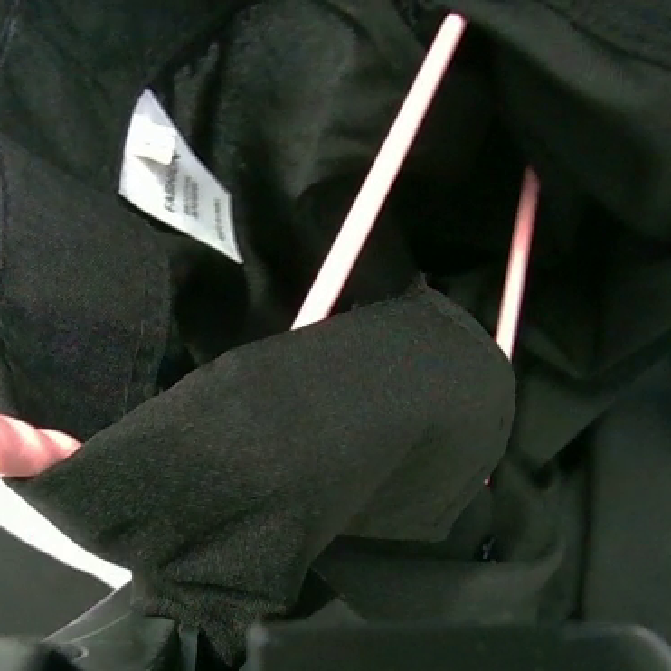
(1) how much do we shift the wrist sideways to center the fingers on the shirt located at (x=295, y=447)
Solution: right by 1.0 centimeters
(2) I need to know whether the white label located at (x=178, y=176) is less than 13 centimeters from the hand's fingertips.
Options: No | Yes
Solution: Yes
